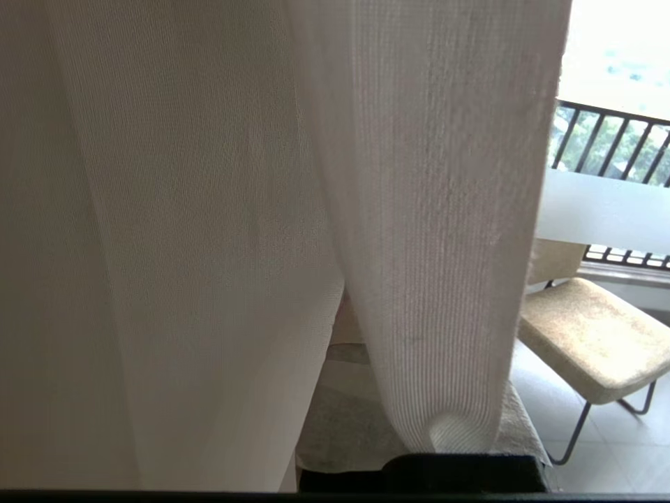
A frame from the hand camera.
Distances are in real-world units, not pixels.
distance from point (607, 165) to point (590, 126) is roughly 0.24 meters
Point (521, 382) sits 1.92 meters from the camera.
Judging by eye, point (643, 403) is 1.95 meters from the camera.
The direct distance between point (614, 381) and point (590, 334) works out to 0.24 meters.
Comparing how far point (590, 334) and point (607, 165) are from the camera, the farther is point (607, 165).
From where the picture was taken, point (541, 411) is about 1.81 meters away.
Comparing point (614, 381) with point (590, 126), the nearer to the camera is point (614, 381).
